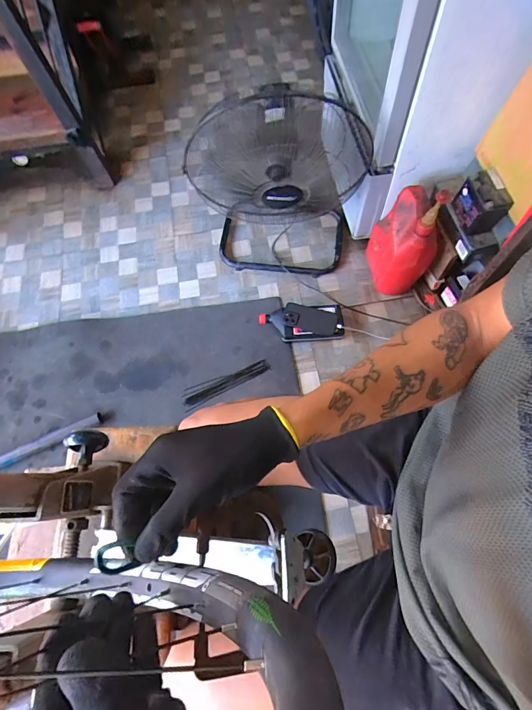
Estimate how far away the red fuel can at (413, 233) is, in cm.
104.0
